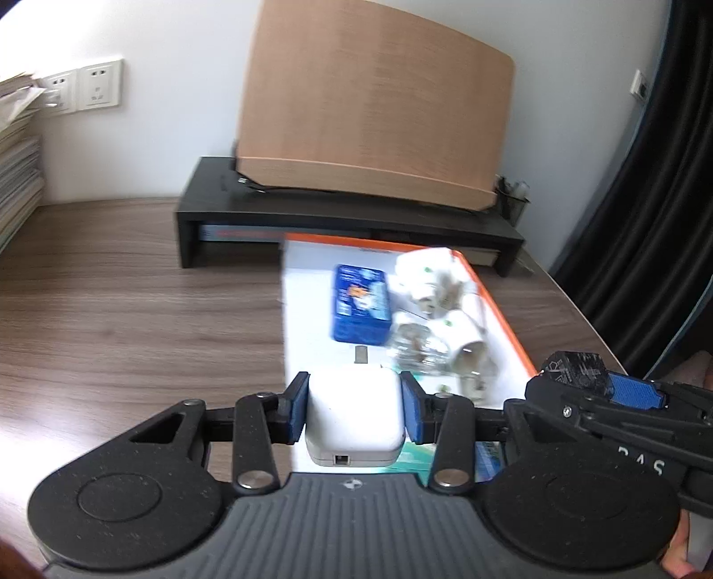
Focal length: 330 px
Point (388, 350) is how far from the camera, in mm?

331 millimetres

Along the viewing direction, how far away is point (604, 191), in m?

0.705 metres

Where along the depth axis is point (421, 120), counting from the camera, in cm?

39.7 centimetres

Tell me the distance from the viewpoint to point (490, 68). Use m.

0.378 metres

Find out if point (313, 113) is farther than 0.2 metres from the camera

Yep

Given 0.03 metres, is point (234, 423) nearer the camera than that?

Nope

